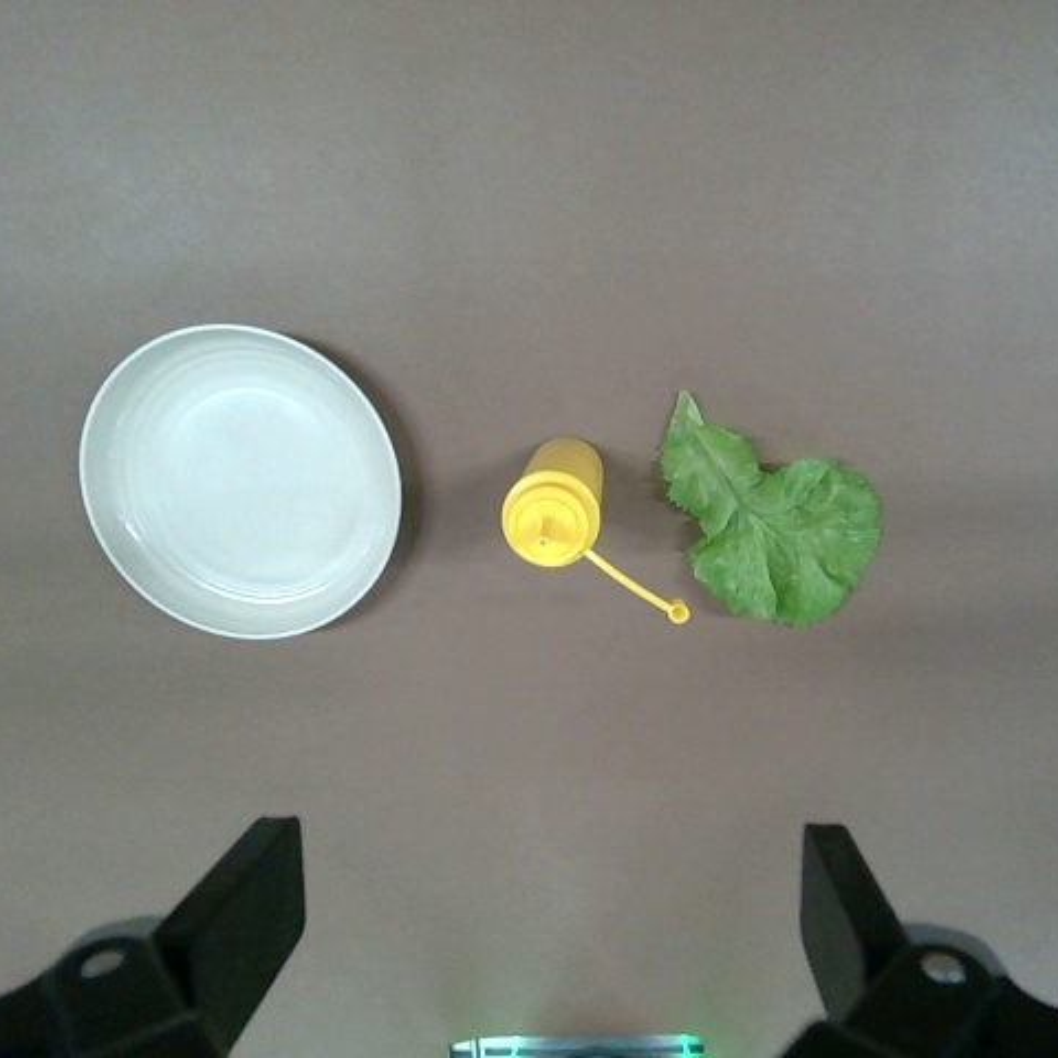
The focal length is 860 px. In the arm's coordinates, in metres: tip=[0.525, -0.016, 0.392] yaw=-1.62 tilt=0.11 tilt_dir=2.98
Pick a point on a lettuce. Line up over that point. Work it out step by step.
Lettuce: pixel (772, 519)
Going straight down, the gripper lands at: (594, 541)
Offset right in the image ≈ 0.108 m
Offset up in the image ≈ -0.017 m, after correcting for the viewing angle (in raw pixels, the point is above the landing spot)
Image right, in the arm's axes = (cos(yaw), sin(yaw)) = (cos(-1.62), sin(-1.62)) = (-0.049, -0.999)
Image up, in the arm's axes = (-sin(yaw), cos(yaw)) = (0.999, -0.049)
Move = offset right · image right + offset up · image up = 0.108 · (-0.049, -0.999) + (-0.017) · (0.999, -0.049) = (-0.022, -0.107) m
Target = tip + move = (0.525, -0.016) + (-0.022, -0.107) = (0.503, -0.123) m
Length of the move = √((-0.022)² + (-0.107)²) = 0.109 m
Lined up to begin with (within 0.02 m)? 0.109 ≥ 0.02, so no
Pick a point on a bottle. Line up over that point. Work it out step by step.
Bottle: pixel (554, 505)
Going straight down, the gripper lands at: (594, 541)
Offset right in the image ≈ -0.018 m
Offset up in the image ≈ 0.019 m
Image right, in the arm's axes = (cos(yaw), sin(yaw)) = (cos(-1.62), sin(-1.62)) = (-0.049, -0.999)
Image up, in the arm's axes = (-sin(yaw), cos(yaw)) = (0.999, -0.049)
Move = offset right · image right + offset up · image up = -0.018 · (-0.049, -0.999) + 0.019 · (0.999, -0.049) = (0.020, 0.017) m
Target = tip + move = (0.525, -0.016) + (0.020, 0.017) = (0.545, 0.001) m
Length of the move = √(0.020² + 0.017²) = 0.026 m
Lined up to begin with (within 0.02 m)? 0.026 ≥ 0.02, so no
